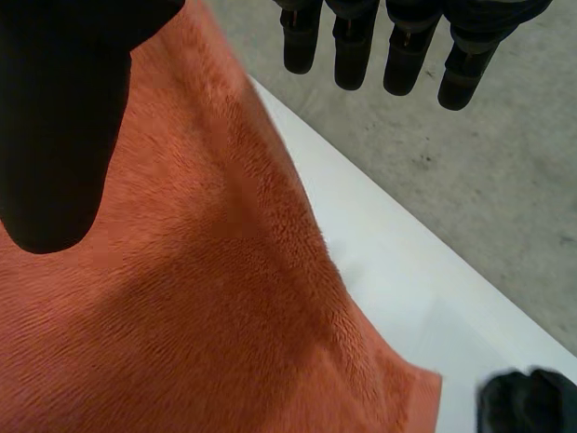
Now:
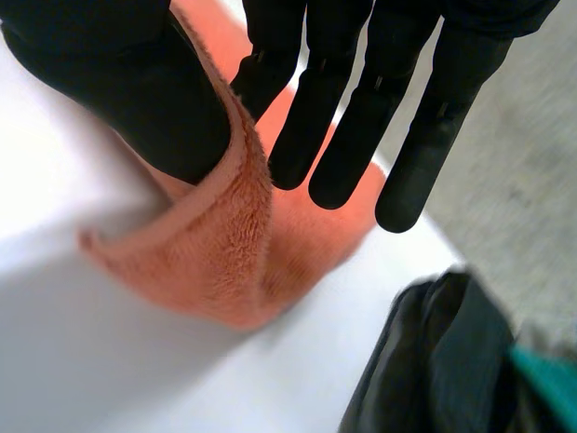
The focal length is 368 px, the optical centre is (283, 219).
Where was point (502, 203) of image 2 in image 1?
[554, 250]
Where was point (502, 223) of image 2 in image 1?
[559, 269]
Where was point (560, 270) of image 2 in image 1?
out of view
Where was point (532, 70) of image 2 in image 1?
[555, 121]
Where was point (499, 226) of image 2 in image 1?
[557, 273]
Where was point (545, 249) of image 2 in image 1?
out of view
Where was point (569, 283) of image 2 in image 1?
out of view
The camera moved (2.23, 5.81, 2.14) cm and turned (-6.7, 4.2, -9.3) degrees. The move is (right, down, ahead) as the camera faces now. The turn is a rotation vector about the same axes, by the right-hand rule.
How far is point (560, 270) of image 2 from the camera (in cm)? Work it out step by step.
Same point in image 1: out of view, so can't triangulate
Depth ~ 46.2 cm
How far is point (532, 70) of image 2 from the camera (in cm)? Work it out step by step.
Same point in image 1: (555, 121)
Lens distortion: small
Without the rotation = (555, 121) rotated by (6.7, -4.2, 9.3) degrees = (538, 123)
Disparity in y = 123 - 70 = 53 px
Pixels from centre = 123 - 219 = -96 px
Depth = (focal length * move down - pixels from centre * move ahead) / disparity = (368 * 5.81 - (-96) * 2.14) / 53 = (2138.08 - (-205.44)) / 53 = 2343.52 / 53 = 44.2 cm
